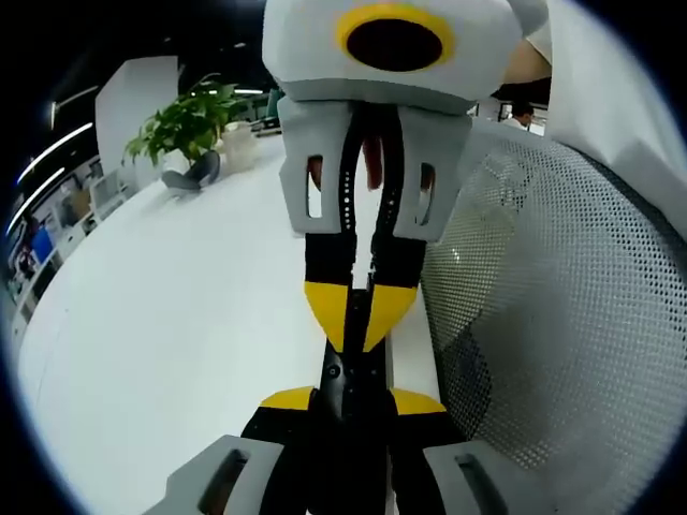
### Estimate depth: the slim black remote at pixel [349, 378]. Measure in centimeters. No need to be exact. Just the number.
12

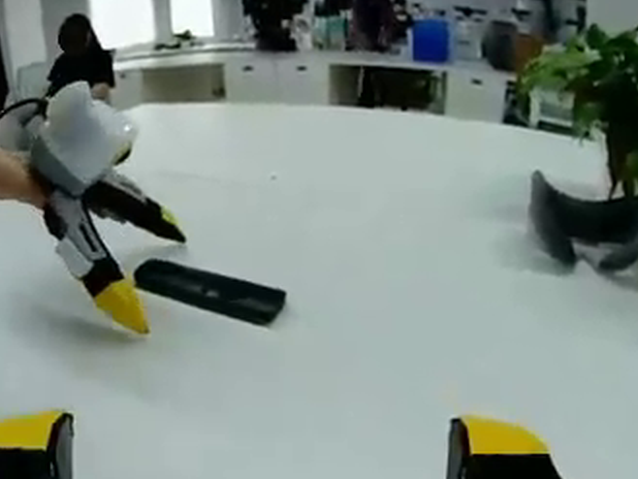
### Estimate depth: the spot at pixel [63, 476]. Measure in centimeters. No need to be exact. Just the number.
7

